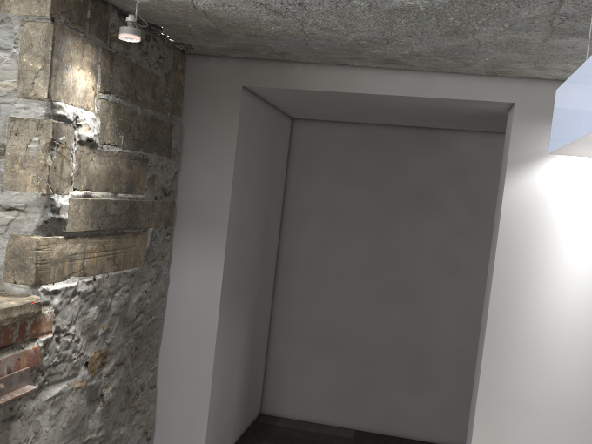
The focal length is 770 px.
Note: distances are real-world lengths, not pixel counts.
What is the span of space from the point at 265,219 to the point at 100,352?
5.75 ft

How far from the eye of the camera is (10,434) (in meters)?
2.49

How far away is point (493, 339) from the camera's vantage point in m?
3.63

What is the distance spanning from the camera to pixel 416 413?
504cm

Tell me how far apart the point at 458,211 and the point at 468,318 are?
68cm

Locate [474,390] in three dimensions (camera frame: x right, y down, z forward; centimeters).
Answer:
(88, 83, 383)

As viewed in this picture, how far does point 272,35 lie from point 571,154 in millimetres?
2039

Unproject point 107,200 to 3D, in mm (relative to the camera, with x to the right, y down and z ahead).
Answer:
(-744, -84, 3028)

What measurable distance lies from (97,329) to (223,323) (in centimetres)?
99

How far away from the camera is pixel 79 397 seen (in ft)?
9.70

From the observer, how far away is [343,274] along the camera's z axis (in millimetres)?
5116

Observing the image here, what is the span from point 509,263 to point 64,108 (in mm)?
2115

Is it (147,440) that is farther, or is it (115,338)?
(147,440)

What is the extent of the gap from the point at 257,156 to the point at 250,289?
0.79 meters

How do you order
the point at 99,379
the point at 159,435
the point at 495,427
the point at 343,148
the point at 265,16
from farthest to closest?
the point at 343,148 > the point at 159,435 > the point at 495,427 > the point at 99,379 > the point at 265,16

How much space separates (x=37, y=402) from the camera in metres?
2.66

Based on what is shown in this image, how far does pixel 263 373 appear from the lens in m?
5.18

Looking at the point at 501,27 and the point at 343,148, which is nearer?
the point at 501,27

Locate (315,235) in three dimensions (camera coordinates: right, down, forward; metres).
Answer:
(0.13, 0.09, 5.15)

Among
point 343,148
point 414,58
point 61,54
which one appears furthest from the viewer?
point 343,148

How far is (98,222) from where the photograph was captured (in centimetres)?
297

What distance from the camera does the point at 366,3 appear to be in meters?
2.53

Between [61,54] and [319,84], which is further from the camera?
[319,84]
